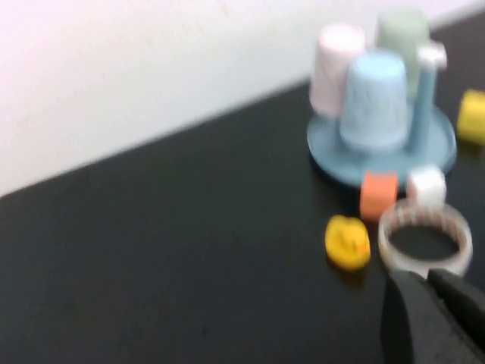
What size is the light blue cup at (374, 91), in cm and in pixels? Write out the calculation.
Actual size ≈ 11.4 cm
Edge pixels: (374, 51), (374, 152)
Size in the image = 152 − 51 = 101 px
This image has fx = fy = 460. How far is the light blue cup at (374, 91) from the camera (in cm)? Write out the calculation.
Distance from the camera = focal length × actual size / size in the image = 460 × 11.4 / 101 = 51.9 cm
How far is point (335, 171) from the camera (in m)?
0.592
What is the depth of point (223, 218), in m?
0.555
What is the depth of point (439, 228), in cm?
52.5
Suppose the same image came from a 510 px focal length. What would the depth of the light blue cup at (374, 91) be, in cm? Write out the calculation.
Distance from the camera = focal length × actual size / size in the image = 510 × 11.4 / 101 = 57.6 cm
